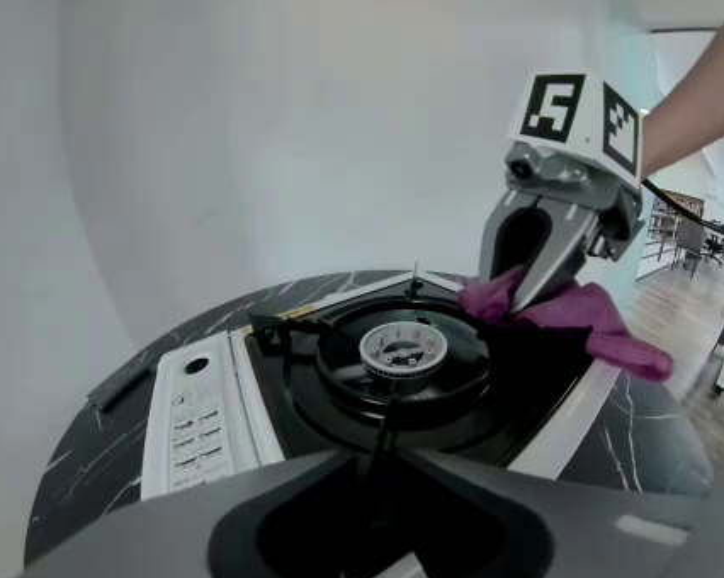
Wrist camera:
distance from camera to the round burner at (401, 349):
0.200 m.
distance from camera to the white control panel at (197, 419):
0.136 m.
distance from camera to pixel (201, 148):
0.637 m.
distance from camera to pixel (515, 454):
0.096 m.
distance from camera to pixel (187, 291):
0.761 m.
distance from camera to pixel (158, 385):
0.175 m.
